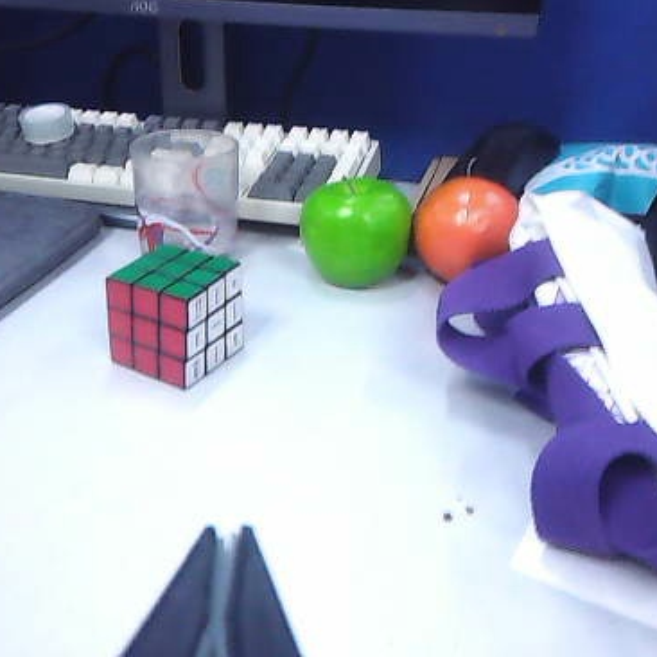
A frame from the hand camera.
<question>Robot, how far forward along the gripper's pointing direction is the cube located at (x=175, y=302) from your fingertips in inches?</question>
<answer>11 inches</answer>
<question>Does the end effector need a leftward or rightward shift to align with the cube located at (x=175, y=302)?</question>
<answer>left</answer>
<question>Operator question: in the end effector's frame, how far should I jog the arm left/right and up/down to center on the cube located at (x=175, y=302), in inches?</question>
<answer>left 3 inches, then down 7 inches</answer>
